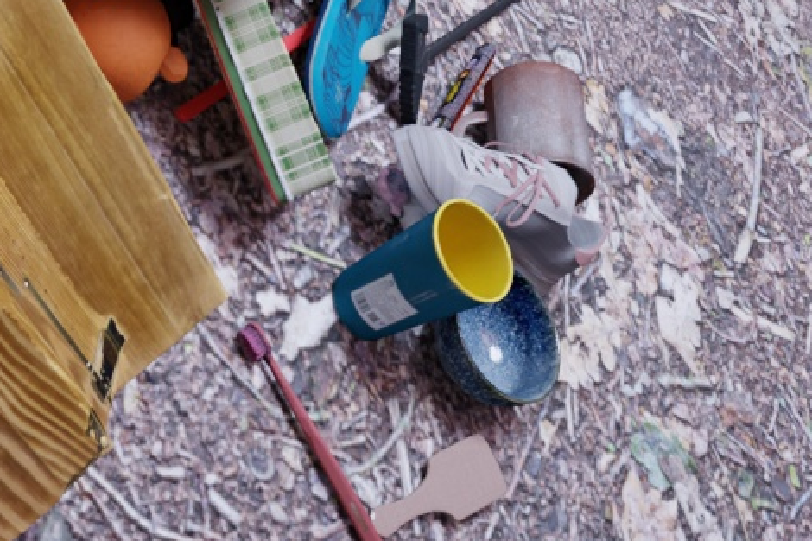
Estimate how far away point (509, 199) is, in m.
1.21
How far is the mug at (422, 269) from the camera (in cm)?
116.0
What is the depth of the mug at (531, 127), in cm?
136.5
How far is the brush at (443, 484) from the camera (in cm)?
115.5
